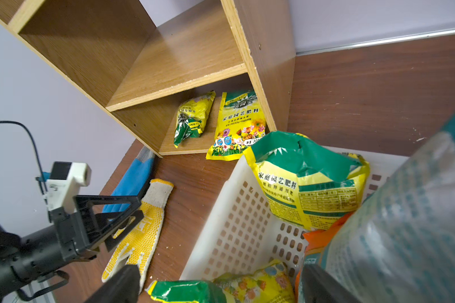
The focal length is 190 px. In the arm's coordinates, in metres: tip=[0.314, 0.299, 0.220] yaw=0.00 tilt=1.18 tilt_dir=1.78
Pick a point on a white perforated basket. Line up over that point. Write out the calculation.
White perforated basket: pixel (244, 237)
Where the gripper would land: (271, 301)
Offset right in the image ≈ -0.024 m
Offset up in the image ≈ 0.067 m
Image right, in the arm's axes = (cos(yaw), sin(yaw)) = (cos(0.00), sin(0.00)) = (1.000, 0.000)
Image up, in the arm's axes = (-sin(yaw), cos(yaw)) = (0.000, 1.000)
Move = offset right * image right + offset up * image up = -0.024 * (1.000, 0.000) + 0.067 * (0.000, 1.000) = (-0.024, 0.067) m
New position = tip + move = (0.314, 0.299) + (-0.024, 0.067) = (0.290, 0.366) m
Length of the move = sqrt((-0.024)^2 + 0.067^2) = 0.071 m
Lined up already (within 0.02 m)? 0.071 >= 0.02, so no
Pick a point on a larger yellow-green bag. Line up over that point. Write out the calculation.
Larger yellow-green bag: pixel (312, 180)
Where the gripper would land: (271, 301)
Offset right in the image ≈ 0.066 m
Offset up in the image ≈ 0.082 m
Image right, in the arm's axes = (cos(yaw), sin(yaw)) = (cos(0.00), sin(0.00)) = (1.000, 0.000)
Image up, in the arm's axes = (-sin(yaw), cos(yaw)) = (0.000, 1.000)
Move = offset right * image right + offset up * image up = 0.066 * (1.000, 0.000) + 0.082 * (0.000, 1.000) = (0.066, 0.082) m
New position = tip + move = (0.314, 0.299) + (0.066, 0.082) = (0.380, 0.381) m
Length of the move = sqrt(0.066^2 + 0.082^2) = 0.105 m
Lined up already (within 0.02 m)? 0.105 >= 0.02, so no
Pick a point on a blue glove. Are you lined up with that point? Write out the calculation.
Blue glove: pixel (134, 179)
Where the gripper would land: (271, 301)
Offset right in the image ≈ -0.306 m
Offset up in the image ≈ 0.256 m
Image right, in the arm's axes = (cos(yaw), sin(yaw)) = (cos(0.00), sin(0.00)) = (1.000, 0.000)
Image up, in the arm's axes = (-sin(yaw), cos(yaw)) = (0.000, 1.000)
Move = offset right * image right + offset up * image up = -0.306 * (1.000, 0.000) + 0.256 * (0.000, 1.000) = (-0.306, 0.256) m
New position = tip + move = (0.314, 0.299) + (-0.306, 0.256) = (0.008, 0.555) m
Length of the move = sqrt((-0.306)^2 + 0.256^2) = 0.399 m
Lined up (within 0.02 m)? 0.399 >= 0.02, so no
